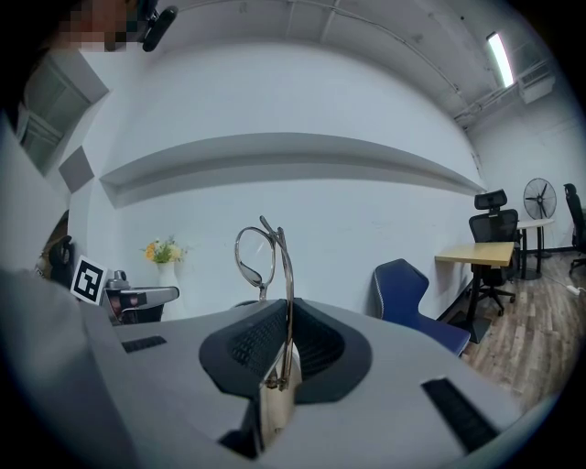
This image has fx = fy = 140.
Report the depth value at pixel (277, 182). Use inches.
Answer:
Around 26.7 in.
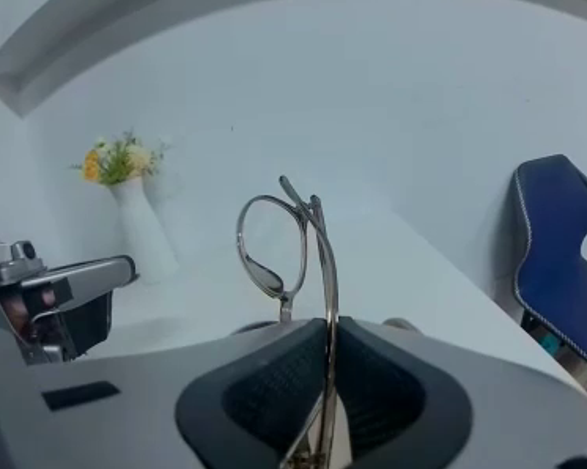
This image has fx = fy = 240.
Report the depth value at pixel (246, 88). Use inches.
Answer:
Around 19.6 in.
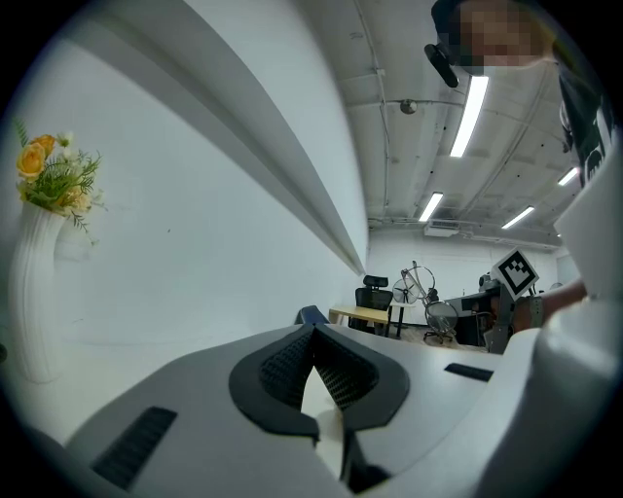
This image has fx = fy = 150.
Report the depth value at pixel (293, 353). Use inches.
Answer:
Around 3.1 in.
